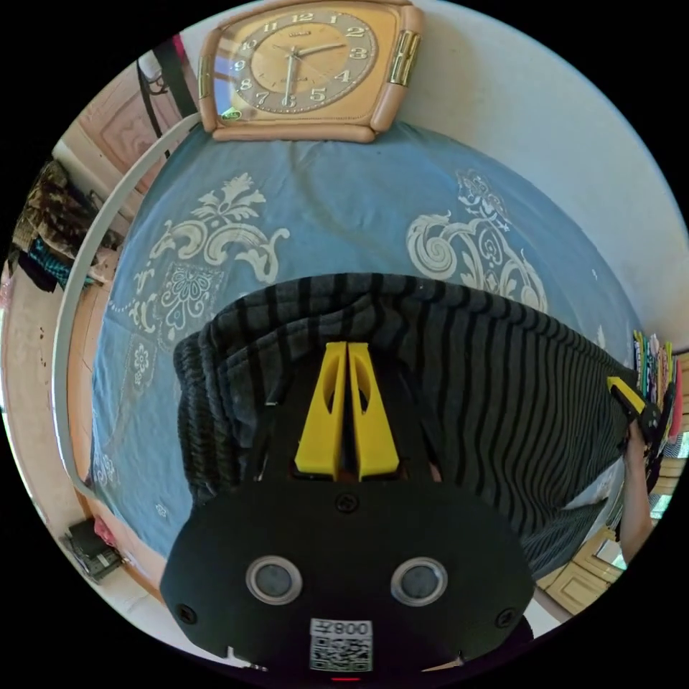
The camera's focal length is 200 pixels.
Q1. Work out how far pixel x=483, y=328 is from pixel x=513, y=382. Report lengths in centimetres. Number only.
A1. 6.7

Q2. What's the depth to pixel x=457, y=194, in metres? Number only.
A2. 0.193

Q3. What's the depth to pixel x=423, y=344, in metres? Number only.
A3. 0.154

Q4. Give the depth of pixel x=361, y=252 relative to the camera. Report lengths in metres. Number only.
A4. 0.184

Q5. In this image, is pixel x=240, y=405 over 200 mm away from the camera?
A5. no

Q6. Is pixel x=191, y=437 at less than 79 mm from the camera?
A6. no

